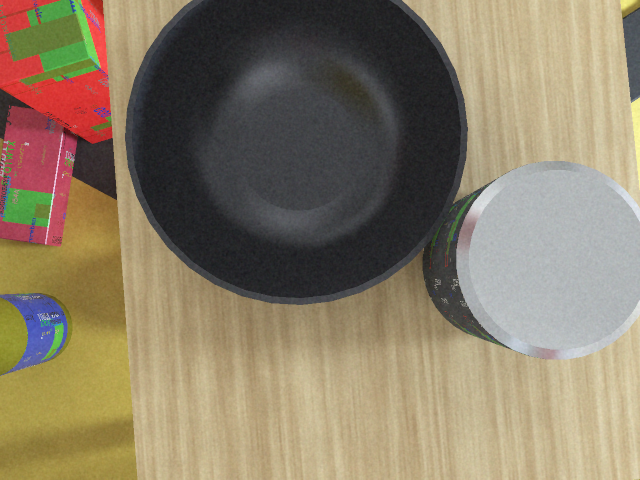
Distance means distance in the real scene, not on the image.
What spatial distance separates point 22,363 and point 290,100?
354 mm

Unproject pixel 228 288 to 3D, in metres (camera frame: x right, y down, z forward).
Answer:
(-0.040, 0.021, 0.367)

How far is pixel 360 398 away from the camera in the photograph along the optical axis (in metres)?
0.415

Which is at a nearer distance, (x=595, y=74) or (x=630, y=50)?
(x=595, y=74)

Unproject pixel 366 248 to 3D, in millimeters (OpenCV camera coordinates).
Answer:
(22, 4, 396)

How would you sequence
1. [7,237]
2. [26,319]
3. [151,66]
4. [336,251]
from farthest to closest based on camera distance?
1. [7,237]
2. [26,319]
3. [336,251]
4. [151,66]

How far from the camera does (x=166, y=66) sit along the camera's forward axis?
0.384 meters

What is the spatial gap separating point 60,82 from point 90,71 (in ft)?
0.073

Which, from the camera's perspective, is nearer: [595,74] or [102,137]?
[595,74]

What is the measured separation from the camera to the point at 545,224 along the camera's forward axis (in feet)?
1.013

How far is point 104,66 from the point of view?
57.4 centimetres

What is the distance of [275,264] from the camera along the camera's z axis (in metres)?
0.397

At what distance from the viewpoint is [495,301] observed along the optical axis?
1.009 feet

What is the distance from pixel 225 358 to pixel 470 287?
0.153 m

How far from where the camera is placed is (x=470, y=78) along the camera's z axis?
0.423m

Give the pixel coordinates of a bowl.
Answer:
[296, 143]

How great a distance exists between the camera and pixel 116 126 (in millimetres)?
421
